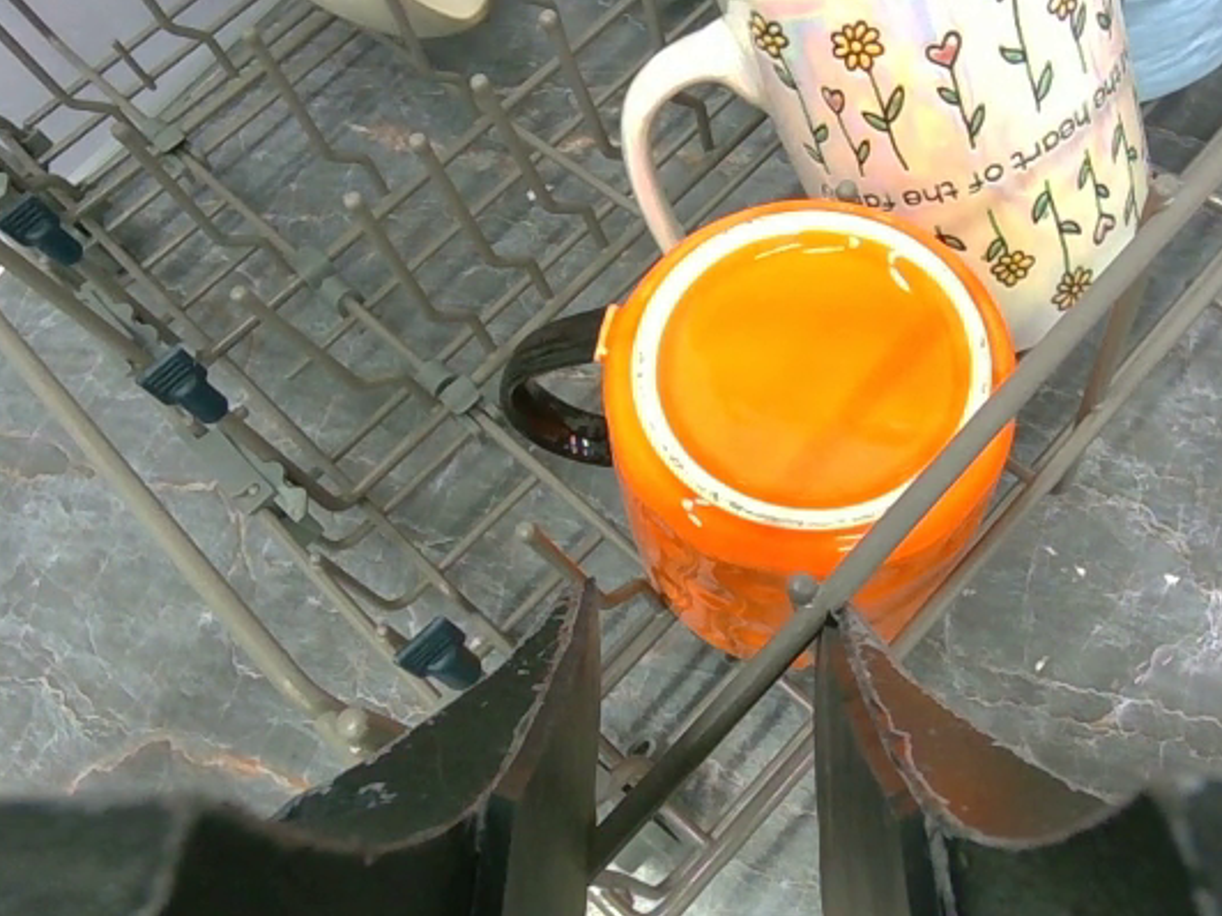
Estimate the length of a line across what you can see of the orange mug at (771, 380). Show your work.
Real size ~ 8.3 cm
Endpoints: (626, 507), (934, 240)
Size in the image = sqrt((934 - 626)**2 + (507 - 240)**2) = 408 px
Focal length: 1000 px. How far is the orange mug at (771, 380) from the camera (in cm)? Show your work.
Depth = focal length * real size / size in the image = 1000 * 8.3 / 408 = 20.3 cm
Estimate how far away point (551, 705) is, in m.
0.10
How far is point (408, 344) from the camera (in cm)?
36.9
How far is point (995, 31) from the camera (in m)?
0.21
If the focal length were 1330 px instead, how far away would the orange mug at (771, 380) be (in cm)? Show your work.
Depth = focal length * real size / size in the image = 1330 * 8.3 / 408 = 27.1 cm
